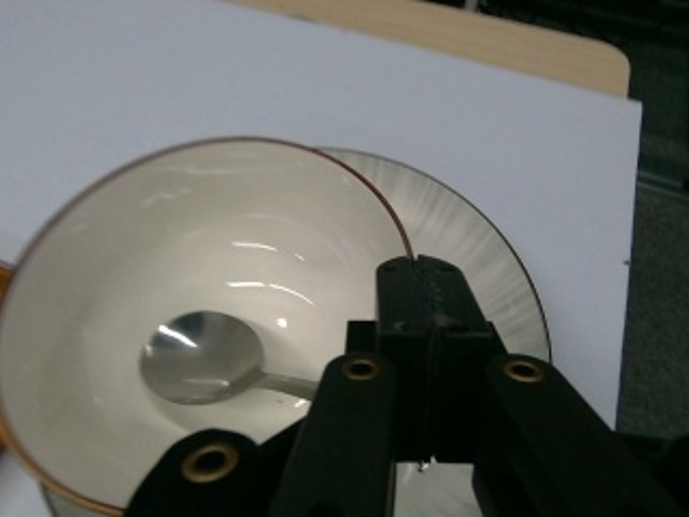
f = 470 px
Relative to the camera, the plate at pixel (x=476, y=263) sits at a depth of 20 cm.
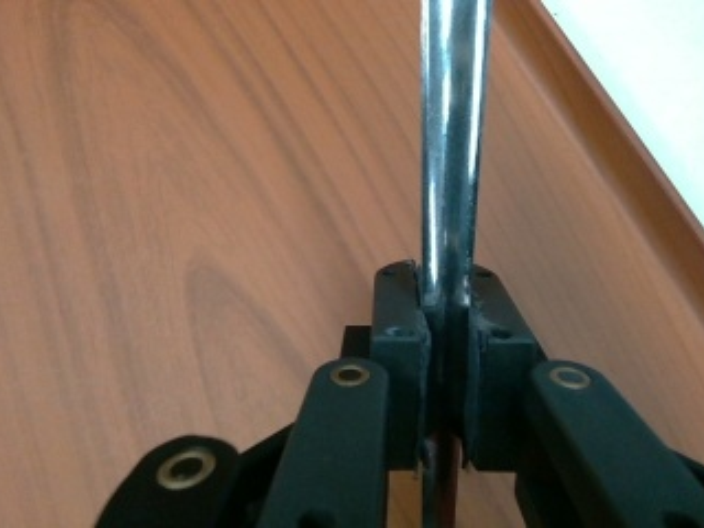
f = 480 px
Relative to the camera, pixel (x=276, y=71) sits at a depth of 14 cm.
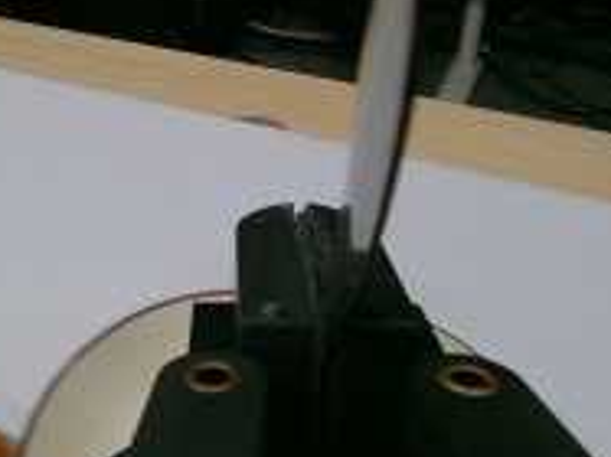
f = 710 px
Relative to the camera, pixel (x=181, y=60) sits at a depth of 53 cm.
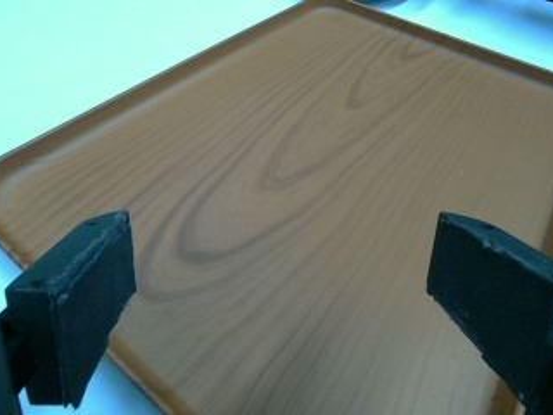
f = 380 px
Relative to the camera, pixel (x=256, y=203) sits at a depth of 22 cm.
